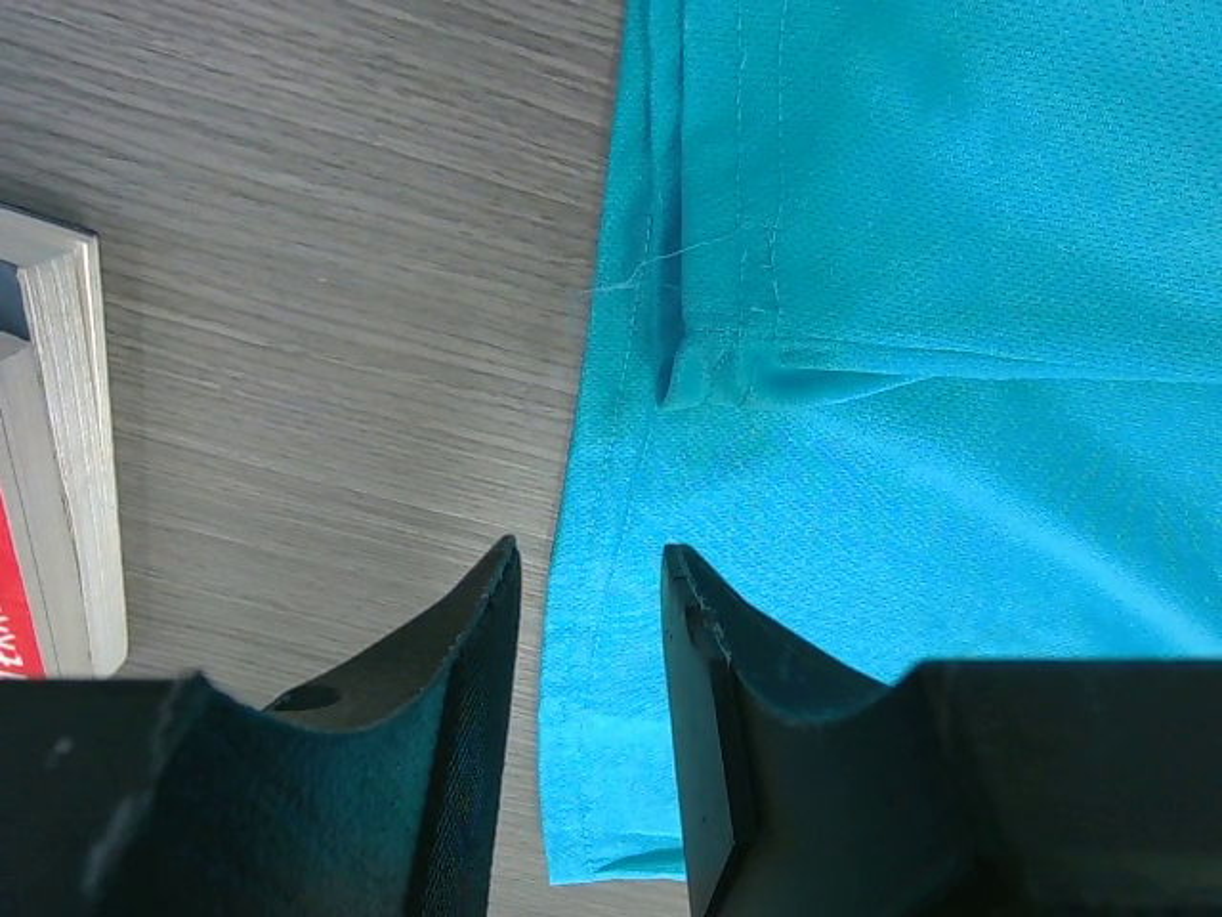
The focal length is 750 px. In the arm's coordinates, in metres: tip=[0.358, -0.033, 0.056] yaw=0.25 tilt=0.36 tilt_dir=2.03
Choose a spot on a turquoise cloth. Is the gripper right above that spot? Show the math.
Turquoise cloth: pixel (902, 373)
Going straight down, the gripper lands at: (610, 450)
Offset right in the image ≈ 0.066 m
Offset up in the image ≈ 0.024 m
Image right, in the arm's axes = (cos(yaw), sin(yaw)) = (cos(0.25), sin(0.25)) = (0.969, 0.247)
Image up, in the arm's axes = (-sin(yaw), cos(yaw)) = (-0.247, 0.969)
Move = offset right × image right + offset up × image up = 0.066 × (0.969, 0.247) + 0.024 × (-0.247, 0.969) = (0.058, 0.040) m
Goal = tip + move = (0.358, -0.033) + (0.058, 0.040) = (0.416, 0.007) m
Length of the move = √(0.058² + 0.040²) = 0.070 m
Lined up (within 0.02 m)? 0.070 ≥ 0.02, so no
